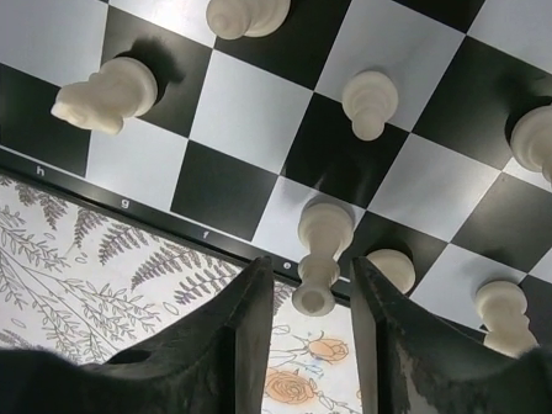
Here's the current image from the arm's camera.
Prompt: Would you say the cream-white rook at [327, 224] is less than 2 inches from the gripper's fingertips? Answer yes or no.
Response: yes

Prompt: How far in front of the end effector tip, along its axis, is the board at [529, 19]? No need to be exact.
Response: 4 centimetres

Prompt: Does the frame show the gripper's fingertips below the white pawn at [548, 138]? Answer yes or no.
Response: yes

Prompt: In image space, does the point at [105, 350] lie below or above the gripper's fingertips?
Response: below

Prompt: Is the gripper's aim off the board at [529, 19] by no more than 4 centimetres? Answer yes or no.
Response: no

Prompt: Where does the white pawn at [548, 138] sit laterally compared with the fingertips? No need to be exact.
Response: 7 centimetres to the right

